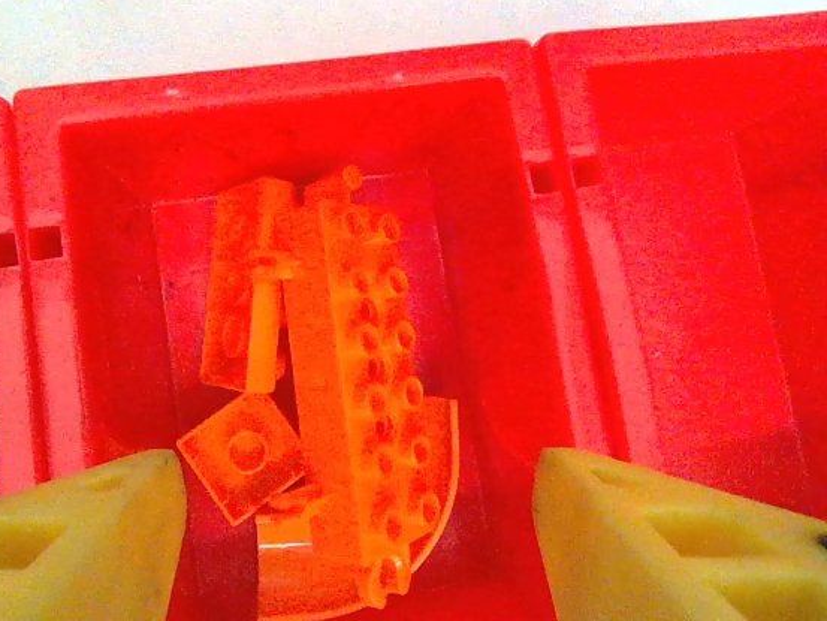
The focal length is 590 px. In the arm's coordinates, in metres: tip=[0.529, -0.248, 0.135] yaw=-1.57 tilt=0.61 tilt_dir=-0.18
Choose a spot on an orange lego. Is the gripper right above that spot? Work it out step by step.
Orange lego: at (244, 455)
Going straight down, the gripper lands at: (328, 427)
Gap right in the picture ≈ -0.023 m
Gap up in the picture ≈ -0.010 m
Picture right, in the arm's axes = (cos(yaw), sin(yaw)) = (cos(-1.57), sin(-1.57)) = (0.001, -1.000)
Picture up, in the arm's axes = (-sin(yaw), cos(yaw)) = (1.000, 0.001)
Move = gap right · picture right + gap up · picture up = -0.023 · (0.001, -1.000) + (-0.010) · (1.000, 0.001) = (-0.010, 0.023) m
Goal = tip + move = (0.529, -0.248) + (-0.010, 0.023) = (0.519, -0.225) m
Distance to move = √((-0.010)² + 0.023²) = 0.025 m
Lined up (within 0.02 m)? 0.025 ≥ 0.02, so no
